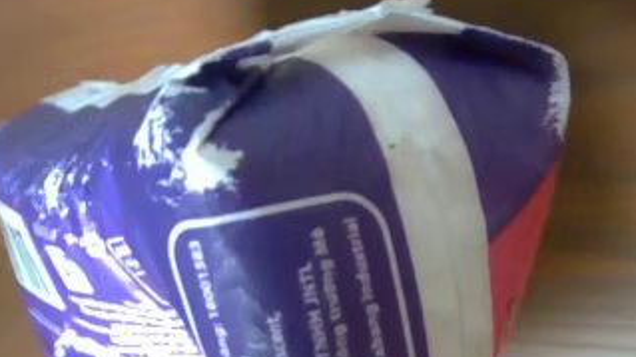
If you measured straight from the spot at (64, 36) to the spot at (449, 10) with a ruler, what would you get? A string stretched from the spot at (64, 36) to the spot at (449, 10) would measure 154 millimetres.
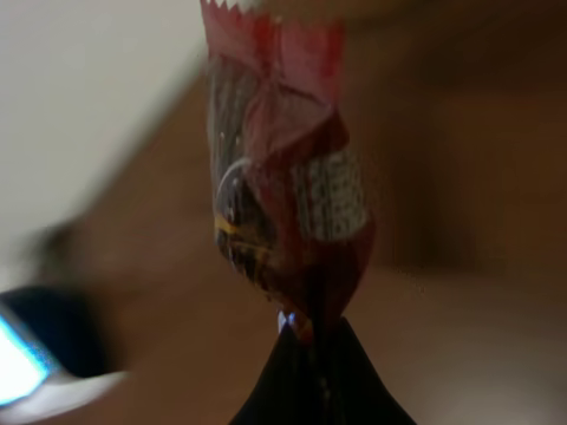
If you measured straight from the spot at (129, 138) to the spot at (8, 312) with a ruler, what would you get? A string stretched from the spot at (129, 138) to the spot at (8, 312) would measure 191 millimetres.
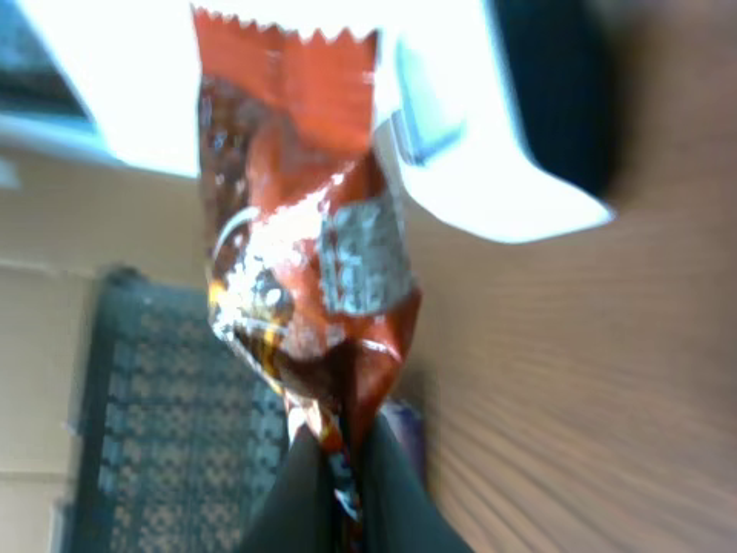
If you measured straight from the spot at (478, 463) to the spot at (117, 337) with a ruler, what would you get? A string stretched from the spot at (478, 463) to the spot at (117, 337) would measure 429 millimetres.
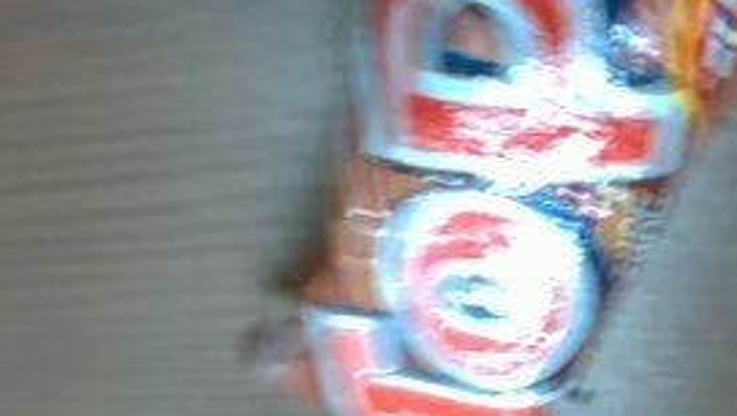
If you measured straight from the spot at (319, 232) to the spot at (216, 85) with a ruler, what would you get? A string stretched from the spot at (319, 232) to the spot at (216, 85) would measure 29 millimetres.
